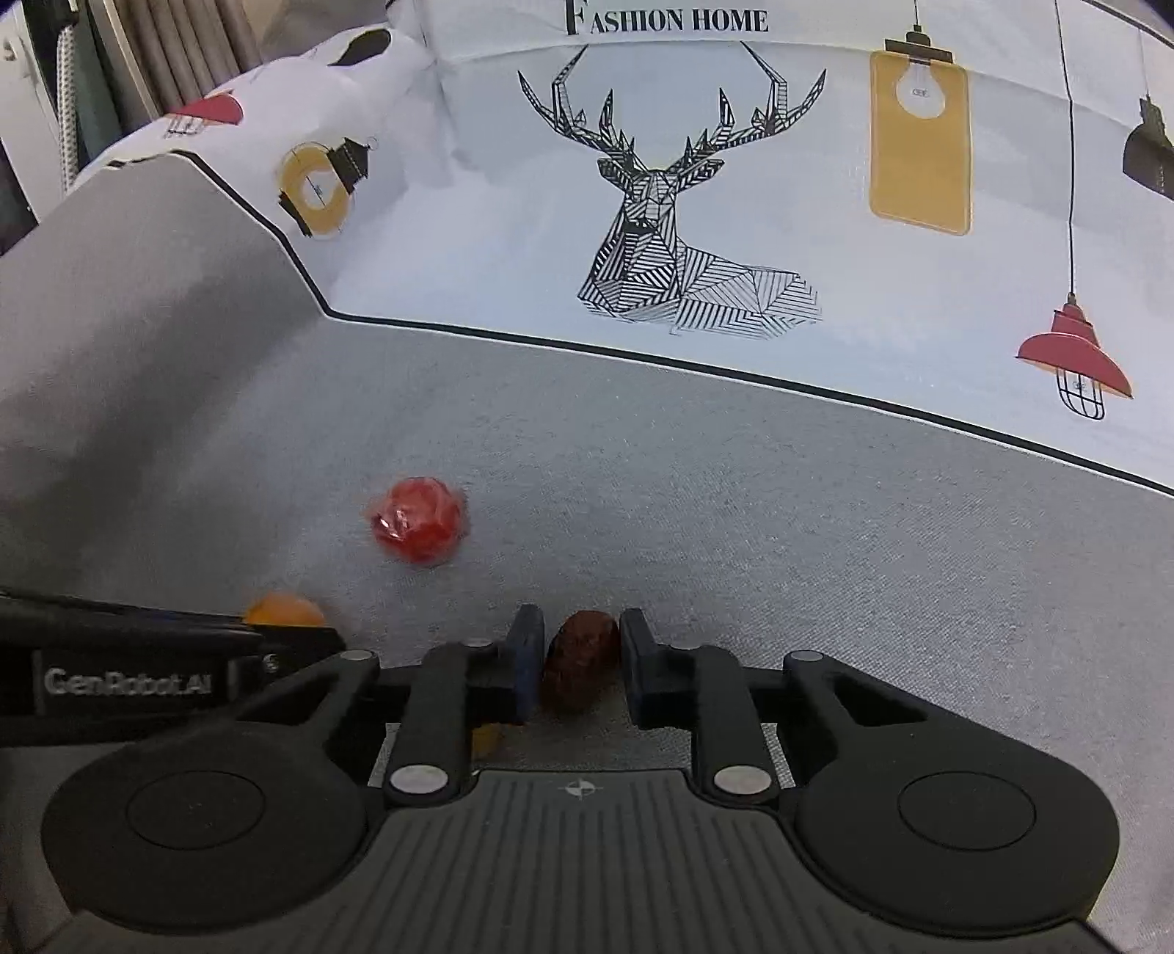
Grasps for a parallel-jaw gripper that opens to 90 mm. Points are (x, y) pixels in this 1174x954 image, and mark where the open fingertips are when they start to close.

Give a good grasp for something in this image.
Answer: [[357, 562], [501, 510]]

